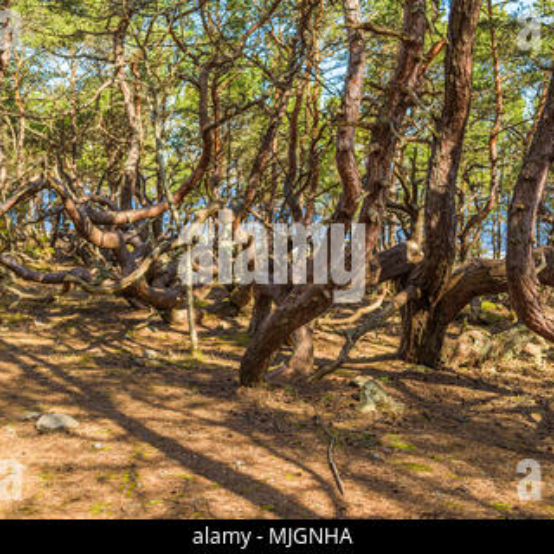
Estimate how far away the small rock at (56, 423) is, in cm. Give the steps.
Opposite edges: (35, 423), (78, 423)
Physical size ~ 37.9 cm
Size in pixels = 78 - 35 = 43 px
Focal length ~ 490 px
Depth = focal length * physical size / size in pixels = 490 * 37.9 / 43 = 431.9 cm
